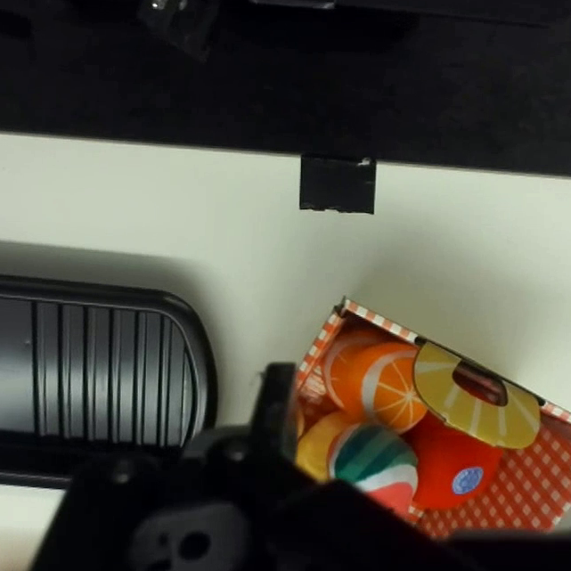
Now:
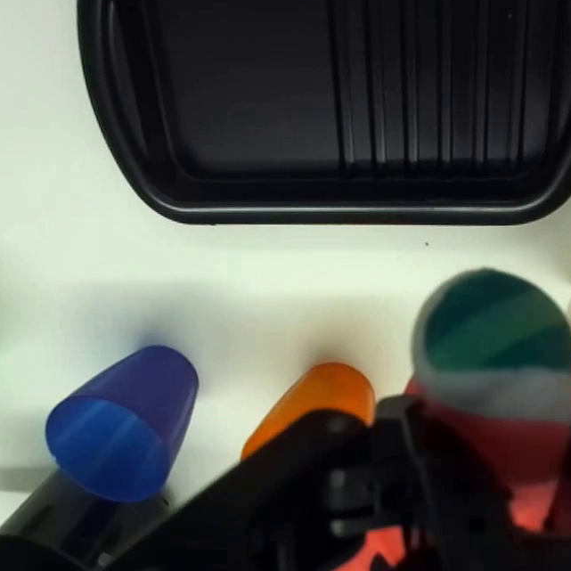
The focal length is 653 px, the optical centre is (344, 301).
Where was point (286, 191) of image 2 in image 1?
out of view
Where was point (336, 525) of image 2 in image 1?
on the gripper
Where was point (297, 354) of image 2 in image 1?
out of view
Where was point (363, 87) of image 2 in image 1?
[55, 387]
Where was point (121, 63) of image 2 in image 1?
out of view
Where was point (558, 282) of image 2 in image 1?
hidden
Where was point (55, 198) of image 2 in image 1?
out of view
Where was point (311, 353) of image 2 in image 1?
out of view
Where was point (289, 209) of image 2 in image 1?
out of view
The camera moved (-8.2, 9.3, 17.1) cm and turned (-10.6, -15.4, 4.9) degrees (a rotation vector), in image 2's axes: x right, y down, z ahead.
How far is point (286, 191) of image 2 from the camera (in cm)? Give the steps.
In image 1: out of view, so can't triangulate
Depth ≈ 35.7 cm
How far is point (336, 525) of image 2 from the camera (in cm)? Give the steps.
In image 1: it moves with the camera, so can't triangulate
Depth ≈ 12.1 cm
